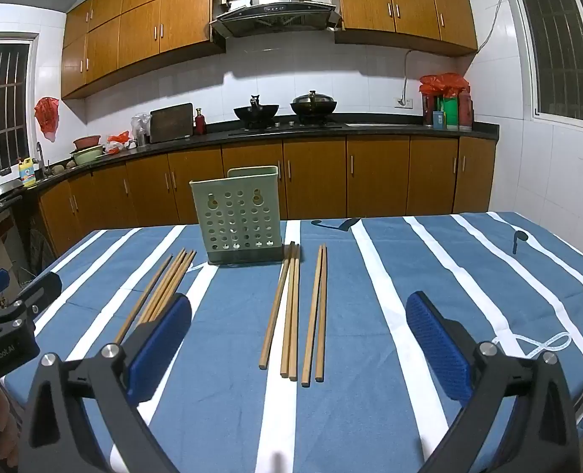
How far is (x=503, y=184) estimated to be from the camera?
135.3 cm

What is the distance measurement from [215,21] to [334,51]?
94.8 cm

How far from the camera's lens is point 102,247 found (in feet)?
1.574

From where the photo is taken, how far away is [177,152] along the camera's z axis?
4.793 ft

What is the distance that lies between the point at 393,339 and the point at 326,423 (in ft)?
0.391

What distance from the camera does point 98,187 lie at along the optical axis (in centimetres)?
156.0

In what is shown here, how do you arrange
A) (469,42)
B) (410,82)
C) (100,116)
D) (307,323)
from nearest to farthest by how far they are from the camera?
(307,323) < (469,42) < (410,82) < (100,116)

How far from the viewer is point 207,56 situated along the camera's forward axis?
64.98 inches

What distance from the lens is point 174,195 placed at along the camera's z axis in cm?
158.8

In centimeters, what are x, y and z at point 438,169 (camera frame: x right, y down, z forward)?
(96.3, -43.2, 146.1)

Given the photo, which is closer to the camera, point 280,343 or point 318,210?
point 280,343

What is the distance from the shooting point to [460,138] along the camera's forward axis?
135.9cm

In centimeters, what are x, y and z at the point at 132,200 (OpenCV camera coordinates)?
(-115.0, -24.3, 160.7)

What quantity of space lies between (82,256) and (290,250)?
0.470 meters

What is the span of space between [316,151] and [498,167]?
1.342 metres

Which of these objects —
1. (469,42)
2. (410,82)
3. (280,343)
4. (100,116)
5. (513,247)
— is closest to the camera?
(280,343)

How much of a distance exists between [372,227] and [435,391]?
14.48 inches

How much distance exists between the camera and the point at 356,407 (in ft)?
0.597

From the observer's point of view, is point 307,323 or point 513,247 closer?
point 307,323

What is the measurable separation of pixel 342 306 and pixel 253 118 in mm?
1537

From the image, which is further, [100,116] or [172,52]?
[100,116]

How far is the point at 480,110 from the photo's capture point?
1.439 m

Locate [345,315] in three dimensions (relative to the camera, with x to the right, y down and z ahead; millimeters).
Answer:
(62, 94, 291)
